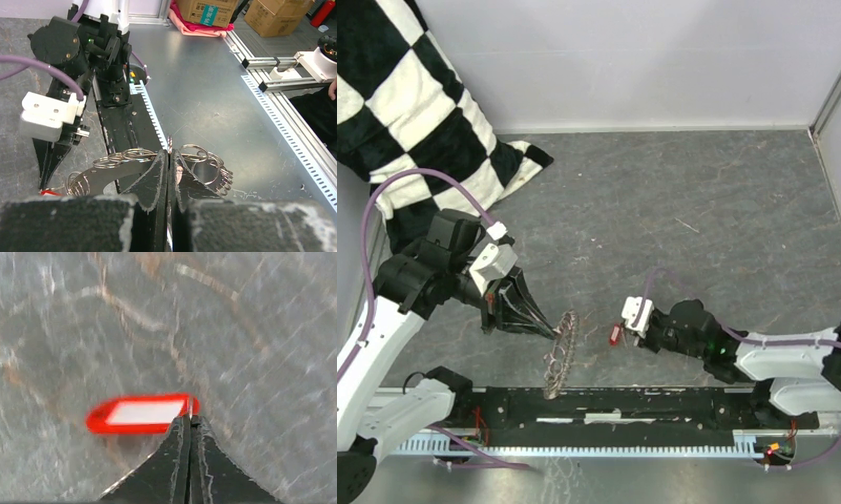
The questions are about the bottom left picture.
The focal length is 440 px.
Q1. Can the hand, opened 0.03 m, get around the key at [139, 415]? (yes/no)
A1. yes

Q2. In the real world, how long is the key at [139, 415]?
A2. 0.042 m

